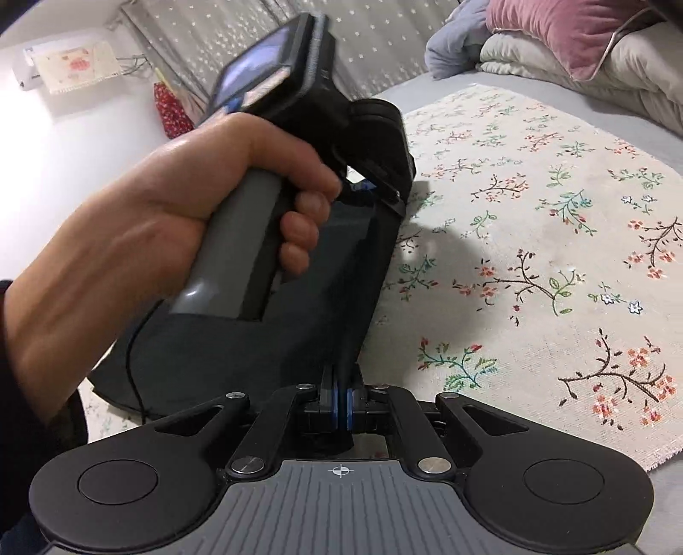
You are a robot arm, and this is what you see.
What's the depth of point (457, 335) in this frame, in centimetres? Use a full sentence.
The camera is separated from point (457, 335) by 16.6 cm.

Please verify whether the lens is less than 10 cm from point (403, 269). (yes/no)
no

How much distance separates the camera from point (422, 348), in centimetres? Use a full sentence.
Point (422, 348) has a depth from the camera of 17.2 cm.

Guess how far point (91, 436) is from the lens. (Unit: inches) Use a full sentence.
The estimated depth of point (91, 436) from the camera is 12.6 in.

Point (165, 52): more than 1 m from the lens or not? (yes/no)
yes

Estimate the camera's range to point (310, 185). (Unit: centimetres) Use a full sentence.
The estimated depth of point (310, 185) from the camera is 16.3 cm.

